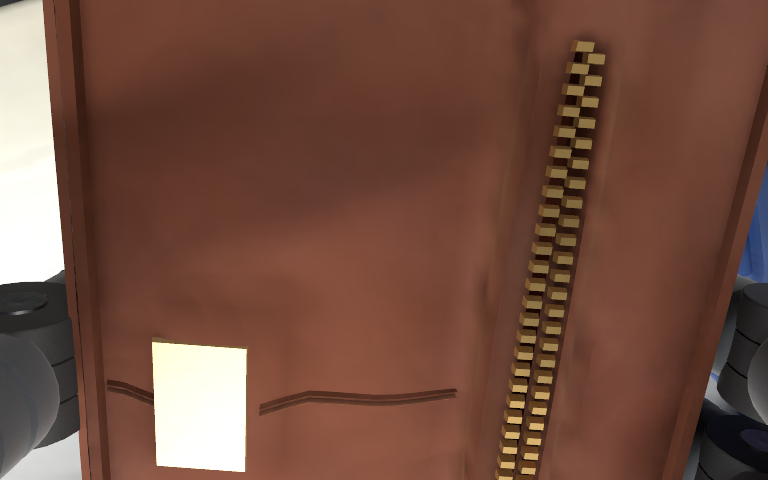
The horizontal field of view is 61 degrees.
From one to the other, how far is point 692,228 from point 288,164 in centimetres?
6.8

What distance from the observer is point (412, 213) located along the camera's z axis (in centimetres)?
11.3

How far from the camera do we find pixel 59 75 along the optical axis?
0.105m

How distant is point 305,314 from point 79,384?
0.151 feet

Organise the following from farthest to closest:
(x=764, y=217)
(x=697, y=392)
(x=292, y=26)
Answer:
(x=764, y=217)
(x=697, y=392)
(x=292, y=26)

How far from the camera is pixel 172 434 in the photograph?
0.118 metres

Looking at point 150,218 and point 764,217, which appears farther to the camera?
point 764,217

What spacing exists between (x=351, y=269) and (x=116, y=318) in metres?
0.043

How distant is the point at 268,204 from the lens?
110mm

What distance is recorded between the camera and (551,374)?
0.121 meters

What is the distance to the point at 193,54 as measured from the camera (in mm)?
99

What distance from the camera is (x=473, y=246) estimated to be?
11.9 cm

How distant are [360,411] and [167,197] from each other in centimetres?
5.4

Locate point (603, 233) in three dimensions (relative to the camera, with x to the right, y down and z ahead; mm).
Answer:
(38, -1, 113)

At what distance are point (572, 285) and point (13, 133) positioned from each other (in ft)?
1.142

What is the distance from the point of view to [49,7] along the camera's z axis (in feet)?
0.332

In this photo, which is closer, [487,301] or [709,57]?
[709,57]

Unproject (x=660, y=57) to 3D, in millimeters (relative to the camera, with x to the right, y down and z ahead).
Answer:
(44, -29, 102)

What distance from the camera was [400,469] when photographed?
0.426 feet

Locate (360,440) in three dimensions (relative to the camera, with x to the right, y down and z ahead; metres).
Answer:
(-0.005, 0.039, 0.126)

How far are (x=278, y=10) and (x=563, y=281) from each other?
66 mm

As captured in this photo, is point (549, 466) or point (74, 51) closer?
point (74, 51)

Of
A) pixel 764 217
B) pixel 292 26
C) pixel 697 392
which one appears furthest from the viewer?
pixel 764 217
